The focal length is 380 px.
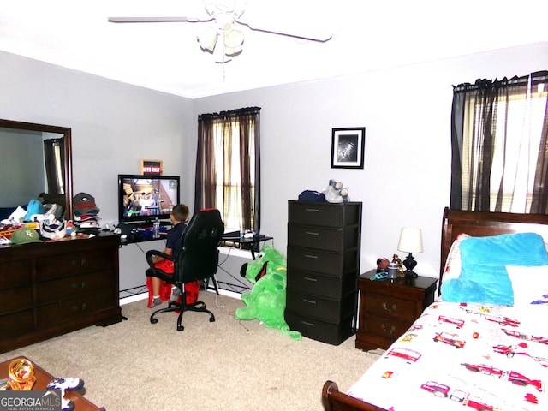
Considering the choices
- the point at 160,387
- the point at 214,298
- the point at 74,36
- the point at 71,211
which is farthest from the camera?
the point at 214,298

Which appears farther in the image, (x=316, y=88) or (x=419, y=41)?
(x=316, y=88)

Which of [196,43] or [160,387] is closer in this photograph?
[160,387]

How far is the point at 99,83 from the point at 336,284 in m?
3.14

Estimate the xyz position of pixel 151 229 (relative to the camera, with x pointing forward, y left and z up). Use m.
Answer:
(4.30, 1.38, -0.27)

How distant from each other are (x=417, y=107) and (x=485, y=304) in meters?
1.75

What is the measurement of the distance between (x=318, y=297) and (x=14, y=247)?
248cm

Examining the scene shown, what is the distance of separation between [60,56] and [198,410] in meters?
3.29

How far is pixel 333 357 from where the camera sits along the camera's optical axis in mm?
3053

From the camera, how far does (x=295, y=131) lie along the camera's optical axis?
13.3ft

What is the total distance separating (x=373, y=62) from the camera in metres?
3.46

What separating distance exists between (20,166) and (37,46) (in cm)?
106

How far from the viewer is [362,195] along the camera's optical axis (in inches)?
144

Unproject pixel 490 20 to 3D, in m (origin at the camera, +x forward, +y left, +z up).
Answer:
(2.55, -1.45, 1.24)

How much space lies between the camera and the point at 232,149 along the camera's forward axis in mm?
4523

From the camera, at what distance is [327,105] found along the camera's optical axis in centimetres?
383

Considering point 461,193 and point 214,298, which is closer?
point 461,193

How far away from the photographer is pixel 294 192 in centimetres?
411

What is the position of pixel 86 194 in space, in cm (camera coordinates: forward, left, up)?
(389, 191, 11)

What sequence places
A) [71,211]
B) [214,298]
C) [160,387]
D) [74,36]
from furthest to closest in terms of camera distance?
[214,298]
[71,211]
[74,36]
[160,387]

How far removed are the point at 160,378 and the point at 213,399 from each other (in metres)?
0.48

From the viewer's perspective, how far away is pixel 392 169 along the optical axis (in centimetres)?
347

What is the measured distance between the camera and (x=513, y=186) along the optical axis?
2.91 meters
